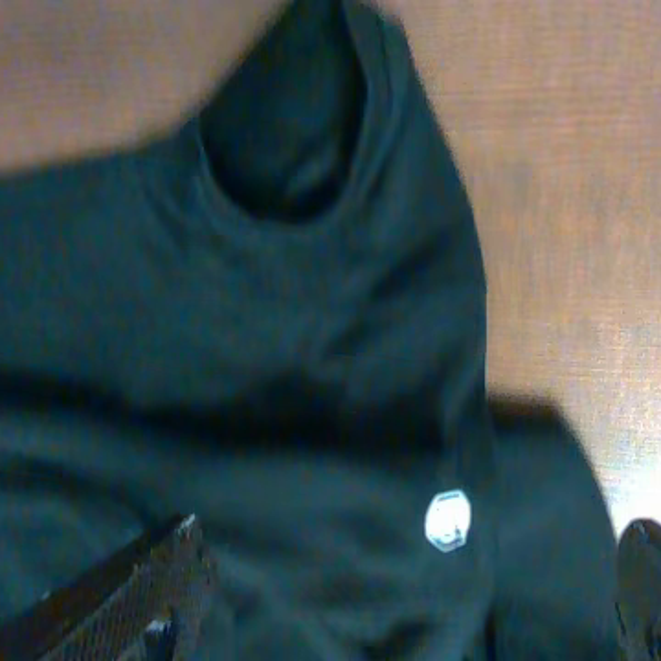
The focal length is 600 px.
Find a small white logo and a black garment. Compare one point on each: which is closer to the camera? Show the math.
Small white logo: pixel (448, 511), depth ≈ 28.5 cm
Black garment: pixel (155, 331), depth ≈ 31.6 cm
Compare the depths: 28.5 < 31.6
Closer: small white logo
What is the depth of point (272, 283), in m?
0.30
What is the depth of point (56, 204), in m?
0.32
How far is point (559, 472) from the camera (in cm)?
27.8
